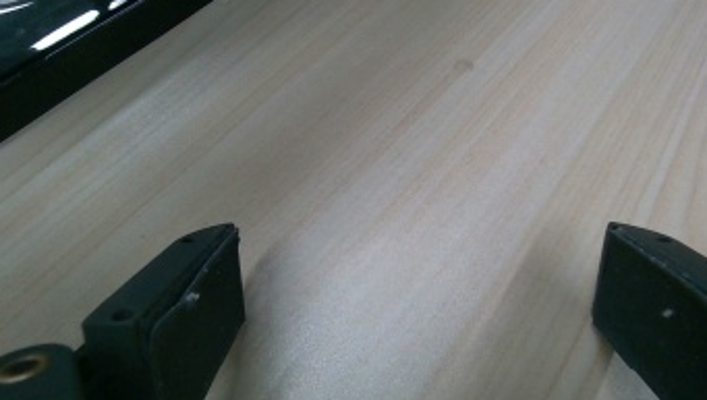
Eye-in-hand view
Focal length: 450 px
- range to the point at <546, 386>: 0.093 metres.
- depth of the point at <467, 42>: 0.149 metres.
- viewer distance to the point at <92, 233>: 0.114 metres.
